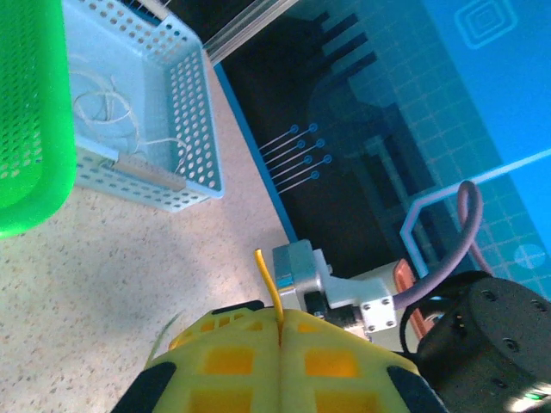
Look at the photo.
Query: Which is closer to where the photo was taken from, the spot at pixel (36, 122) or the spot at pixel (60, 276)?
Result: the spot at pixel (36, 122)
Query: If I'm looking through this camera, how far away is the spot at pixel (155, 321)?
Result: 0.358 metres
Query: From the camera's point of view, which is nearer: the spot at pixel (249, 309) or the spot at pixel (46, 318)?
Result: the spot at pixel (249, 309)
